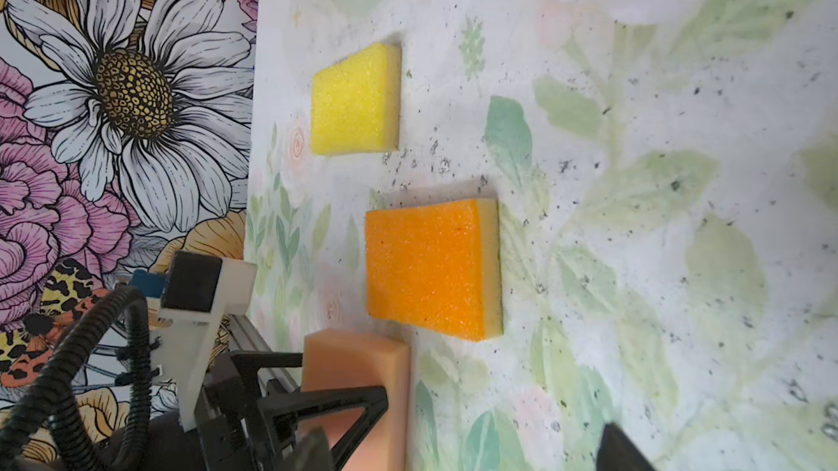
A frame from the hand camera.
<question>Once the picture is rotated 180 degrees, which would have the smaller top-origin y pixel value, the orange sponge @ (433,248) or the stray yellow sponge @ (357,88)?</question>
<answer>the orange sponge</answer>
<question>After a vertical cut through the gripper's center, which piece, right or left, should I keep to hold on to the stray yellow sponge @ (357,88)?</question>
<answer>left</answer>
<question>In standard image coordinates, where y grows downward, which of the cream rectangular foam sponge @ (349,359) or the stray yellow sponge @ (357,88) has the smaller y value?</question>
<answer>the stray yellow sponge</answer>
